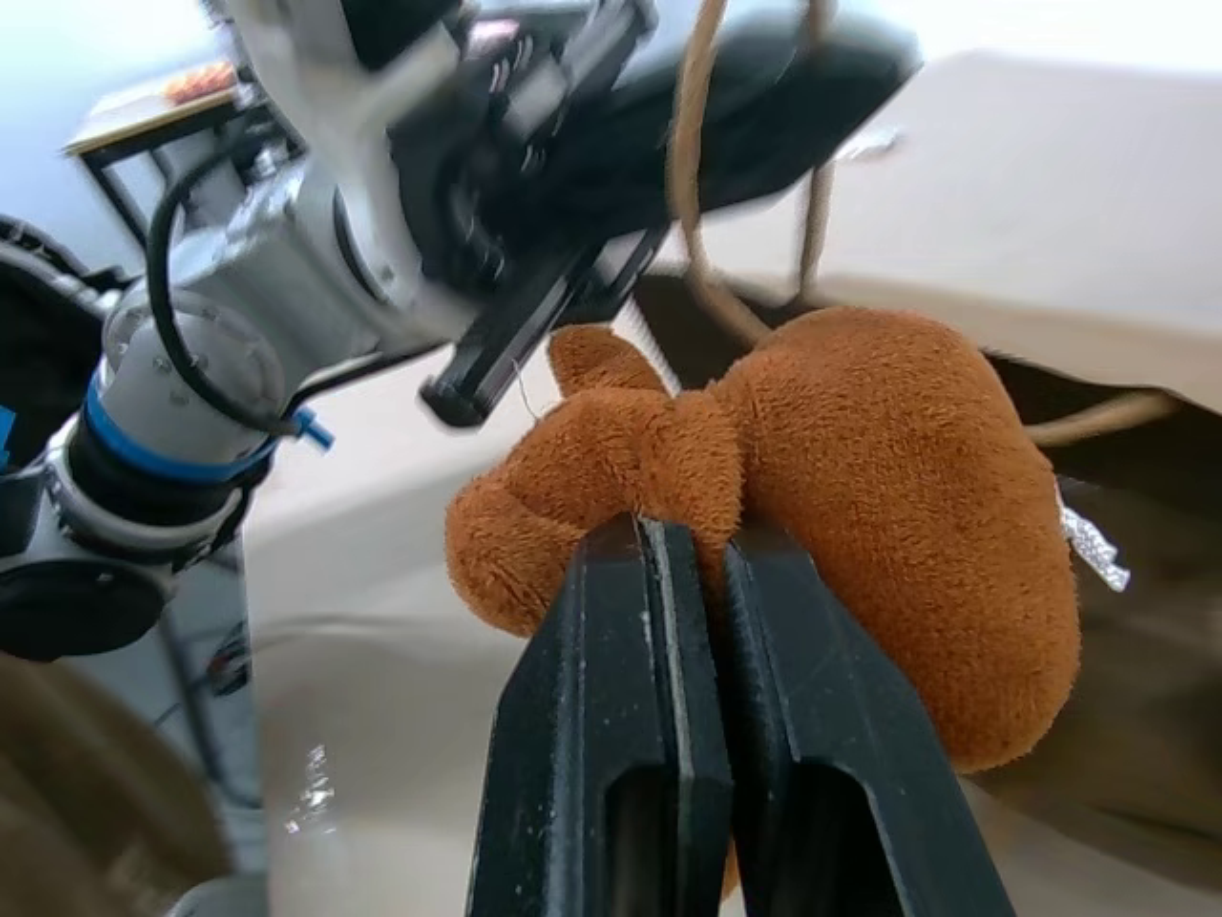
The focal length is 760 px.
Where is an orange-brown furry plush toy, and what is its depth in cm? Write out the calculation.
Position in the image: (867, 434)
Edge pixels: (540, 420), (1073, 584)
Size in pixels = sqrt((1073 - 540)^2 + (584 - 420)^2) = 558 px
True size: about 7.4 cm
Depth = focal length * true size / size in pixels = 760 * 7.4 / 558 = 10.1 cm
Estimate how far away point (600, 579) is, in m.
0.076
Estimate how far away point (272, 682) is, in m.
0.318
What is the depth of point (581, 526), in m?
0.100
